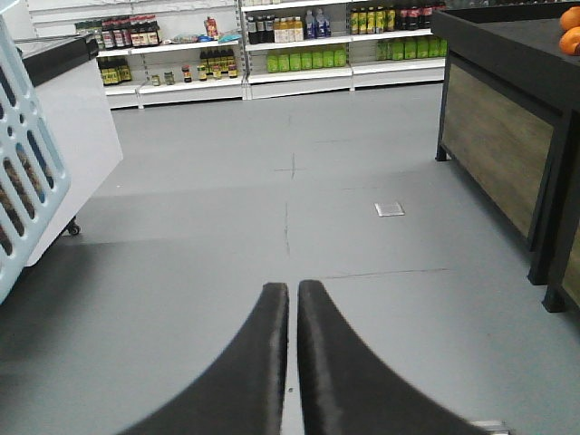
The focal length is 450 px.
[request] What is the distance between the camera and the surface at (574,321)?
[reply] 1.35 meters.
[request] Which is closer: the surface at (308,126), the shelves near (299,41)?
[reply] The surface at (308,126).
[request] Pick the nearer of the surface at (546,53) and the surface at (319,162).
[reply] The surface at (546,53).
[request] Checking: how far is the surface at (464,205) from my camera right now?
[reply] 2.03 meters.
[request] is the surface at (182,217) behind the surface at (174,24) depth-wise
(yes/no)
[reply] No.
